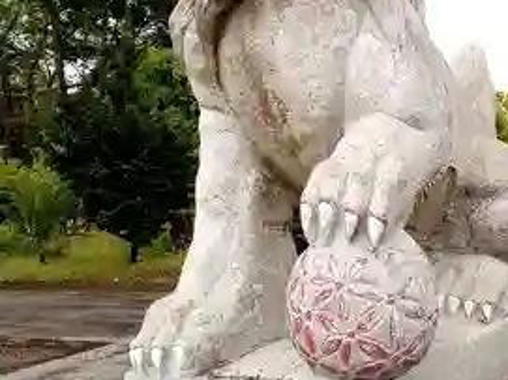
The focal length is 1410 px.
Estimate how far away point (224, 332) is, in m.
2.60
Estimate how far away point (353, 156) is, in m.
2.52
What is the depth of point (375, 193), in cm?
247.1
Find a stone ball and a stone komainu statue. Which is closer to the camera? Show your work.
Stone ball: at (362, 307), depth ≈ 232.5 cm
Stone komainu statue: at (323, 81), depth ≈ 267.4 cm
Comparison: 232.5 < 267.4
Answer: stone ball
